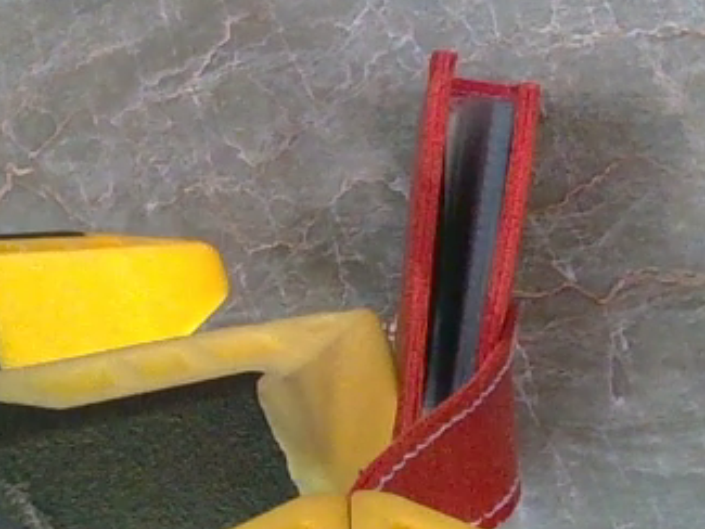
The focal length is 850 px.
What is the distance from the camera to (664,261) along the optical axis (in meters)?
0.19

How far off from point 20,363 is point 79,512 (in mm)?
105

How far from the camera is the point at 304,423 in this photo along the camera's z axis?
4.38 inches

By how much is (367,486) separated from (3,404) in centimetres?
4.5

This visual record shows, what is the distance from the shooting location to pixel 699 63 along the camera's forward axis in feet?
0.59

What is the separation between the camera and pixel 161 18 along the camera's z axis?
25.2cm

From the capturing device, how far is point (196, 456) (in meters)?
0.10

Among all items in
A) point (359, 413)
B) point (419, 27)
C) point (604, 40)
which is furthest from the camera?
point (419, 27)

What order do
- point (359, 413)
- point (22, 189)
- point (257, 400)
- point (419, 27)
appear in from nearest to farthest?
point (257, 400) < point (359, 413) < point (419, 27) < point (22, 189)

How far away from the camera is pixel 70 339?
0.647 ft

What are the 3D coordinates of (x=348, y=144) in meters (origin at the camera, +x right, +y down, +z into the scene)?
(-0.001, -0.032, 0.224)

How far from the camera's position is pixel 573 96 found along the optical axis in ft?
0.63

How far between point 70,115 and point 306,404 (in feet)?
0.65

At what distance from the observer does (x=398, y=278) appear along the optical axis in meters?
0.22

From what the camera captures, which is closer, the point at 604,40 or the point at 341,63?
the point at 604,40

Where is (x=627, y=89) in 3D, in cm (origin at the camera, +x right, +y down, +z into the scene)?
(6.1, -3.9, 18.7)

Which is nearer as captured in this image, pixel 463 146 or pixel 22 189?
pixel 463 146

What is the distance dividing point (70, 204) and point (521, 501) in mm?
171

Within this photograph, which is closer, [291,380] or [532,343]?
[291,380]

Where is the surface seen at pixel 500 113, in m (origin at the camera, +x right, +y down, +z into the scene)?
(0.033, -0.034, 0.188)

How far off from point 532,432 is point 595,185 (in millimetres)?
62

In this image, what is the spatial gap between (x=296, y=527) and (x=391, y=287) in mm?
142

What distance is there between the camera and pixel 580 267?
19.7cm
